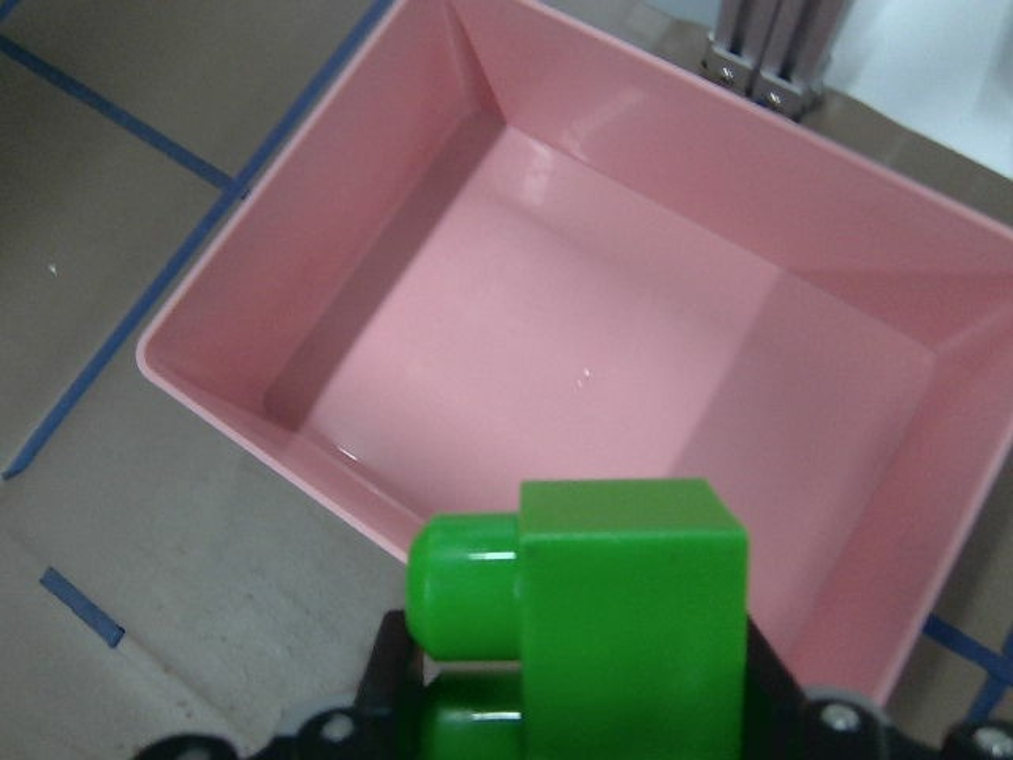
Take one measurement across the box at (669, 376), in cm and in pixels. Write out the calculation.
Real span ≈ 32.3 cm
Opposite edges: (263, 181), (972, 522)
Span in the image = sqrt((972 - 263)^2 + (522 - 181)^2) = 787 px
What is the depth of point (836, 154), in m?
0.311
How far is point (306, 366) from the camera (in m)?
0.418
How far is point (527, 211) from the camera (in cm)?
43.0
